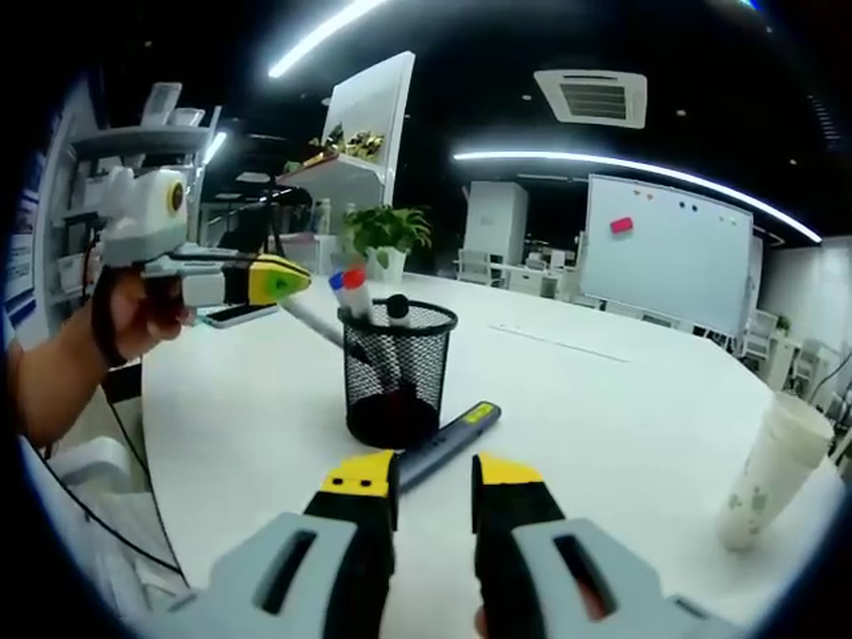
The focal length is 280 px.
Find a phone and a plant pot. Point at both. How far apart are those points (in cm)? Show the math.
Phone: pixel (226, 318), depth ≈ 39.4 cm
Plant pot: pixel (392, 276), depth ≈ 106.3 cm
Gap across the image ≈ 25.8 cm
Depth gap = 106.3 − 39.4 = 66.9 cm
Total distance = √(gap across the image² + depth gap²) = √(25.8² + 66.9²) = 71.7 cm
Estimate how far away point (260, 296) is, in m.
0.166
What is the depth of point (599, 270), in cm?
112.4
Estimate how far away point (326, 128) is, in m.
1.463
